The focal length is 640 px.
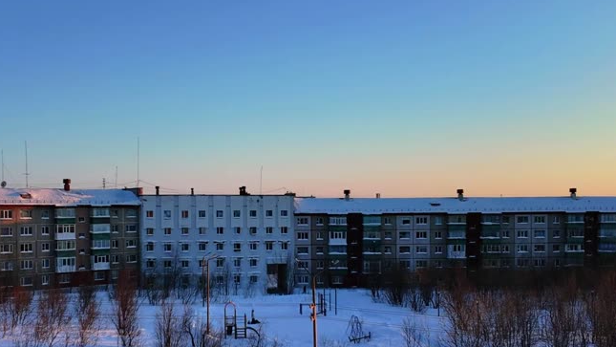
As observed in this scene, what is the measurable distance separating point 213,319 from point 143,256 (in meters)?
31.7

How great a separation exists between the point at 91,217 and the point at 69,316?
3167 cm

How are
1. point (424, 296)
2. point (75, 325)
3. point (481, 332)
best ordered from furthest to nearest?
point (424, 296), point (75, 325), point (481, 332)

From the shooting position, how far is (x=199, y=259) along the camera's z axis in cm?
7823

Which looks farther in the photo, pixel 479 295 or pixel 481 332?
pixel 479 295

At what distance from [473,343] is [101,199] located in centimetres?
5543

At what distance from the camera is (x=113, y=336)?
3982 cm

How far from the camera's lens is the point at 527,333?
37.2 meters

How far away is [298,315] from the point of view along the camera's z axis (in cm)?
5512

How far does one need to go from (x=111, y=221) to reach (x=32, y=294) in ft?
57.2

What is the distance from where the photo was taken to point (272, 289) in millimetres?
76449

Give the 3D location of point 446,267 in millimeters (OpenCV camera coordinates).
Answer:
(17140, 11917, 81282)

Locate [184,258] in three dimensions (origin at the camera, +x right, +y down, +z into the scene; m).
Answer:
(-15.45, 10.69, 77.88)

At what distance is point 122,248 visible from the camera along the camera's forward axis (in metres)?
75.8

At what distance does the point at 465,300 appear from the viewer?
41469 millimetres

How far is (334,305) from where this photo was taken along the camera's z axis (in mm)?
63557

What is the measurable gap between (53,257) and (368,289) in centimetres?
3797

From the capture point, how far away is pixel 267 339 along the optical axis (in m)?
40.6

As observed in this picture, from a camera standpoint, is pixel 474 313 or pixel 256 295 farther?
pixel 256 295

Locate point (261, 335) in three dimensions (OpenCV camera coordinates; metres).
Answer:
(-3.00, 10.25, 39.59)

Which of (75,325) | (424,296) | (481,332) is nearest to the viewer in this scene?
(481,332)

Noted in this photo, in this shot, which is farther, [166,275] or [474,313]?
[166,275]

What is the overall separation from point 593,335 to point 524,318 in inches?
175
